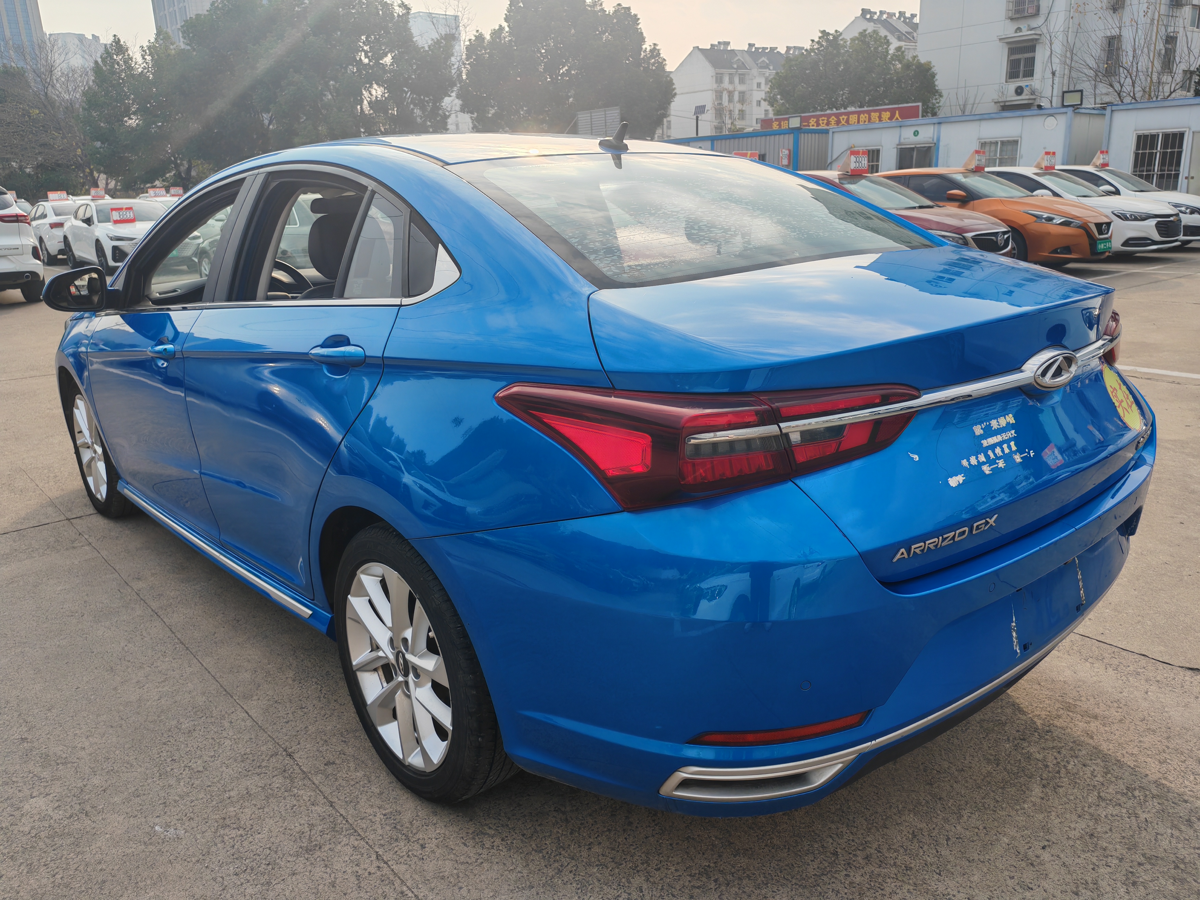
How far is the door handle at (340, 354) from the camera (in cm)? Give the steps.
Endpoints: (309, 355), (365, 355)
Physical size ≈ 11.3 cm
Size in pixels = 365 - 309 = 56 px
Focal length ≈ 940 px
Depth = focal length * physical size / size in pixels = 940 * 11.3 / 56 = 189.7 cm
